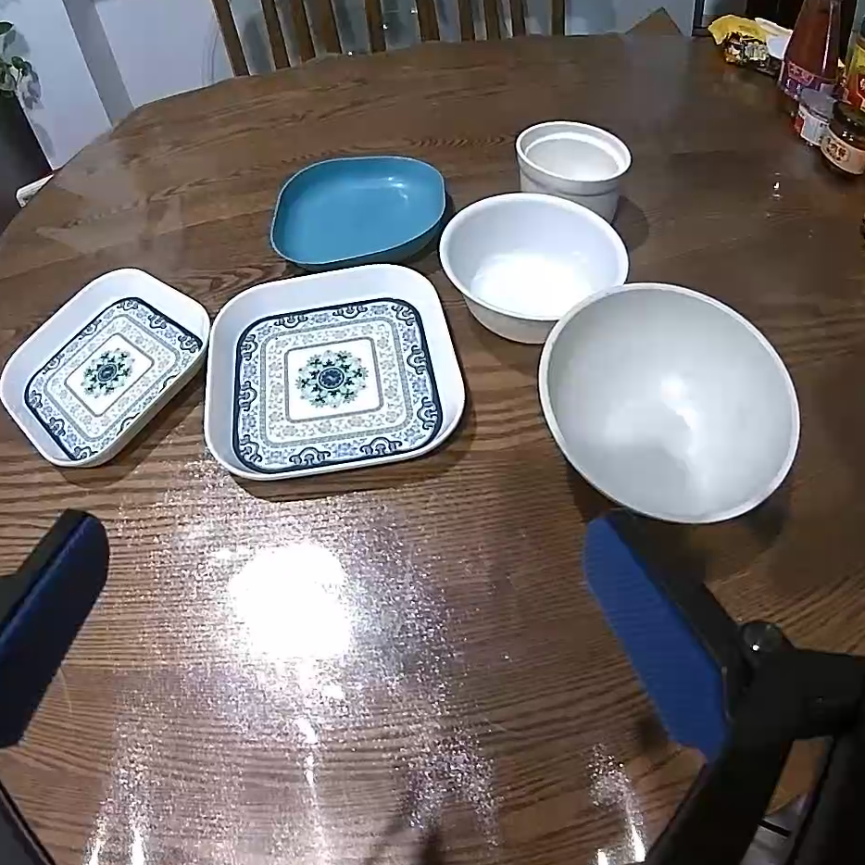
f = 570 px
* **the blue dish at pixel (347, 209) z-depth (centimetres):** 44.5
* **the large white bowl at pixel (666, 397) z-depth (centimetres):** 28.9
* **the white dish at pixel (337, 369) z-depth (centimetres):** 34.6
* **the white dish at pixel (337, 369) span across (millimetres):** 150
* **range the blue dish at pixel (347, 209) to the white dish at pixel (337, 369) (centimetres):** 15.9
